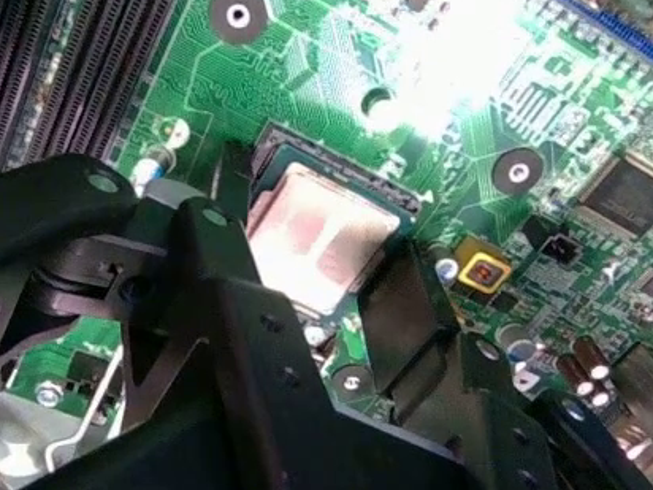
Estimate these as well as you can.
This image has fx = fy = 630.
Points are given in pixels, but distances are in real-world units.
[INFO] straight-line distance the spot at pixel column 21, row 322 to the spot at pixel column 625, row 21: 5 inches
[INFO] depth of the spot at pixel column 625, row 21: 5 inches
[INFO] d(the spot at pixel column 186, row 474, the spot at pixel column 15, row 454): 6 inches
